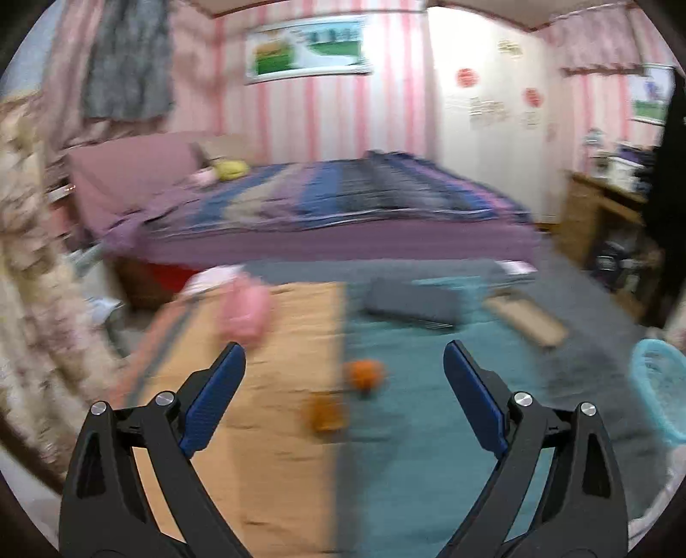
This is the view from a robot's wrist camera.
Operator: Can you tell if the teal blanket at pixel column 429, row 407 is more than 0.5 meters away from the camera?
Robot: No
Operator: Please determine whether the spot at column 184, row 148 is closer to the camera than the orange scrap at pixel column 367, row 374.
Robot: No
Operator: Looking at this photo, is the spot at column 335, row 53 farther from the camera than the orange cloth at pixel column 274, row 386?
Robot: Yes
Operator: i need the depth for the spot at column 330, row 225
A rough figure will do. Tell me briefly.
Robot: Approximately 0.9 meters.
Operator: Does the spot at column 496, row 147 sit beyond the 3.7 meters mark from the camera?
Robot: No
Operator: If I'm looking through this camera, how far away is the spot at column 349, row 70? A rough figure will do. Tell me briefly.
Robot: Maybe 2.1 meters.
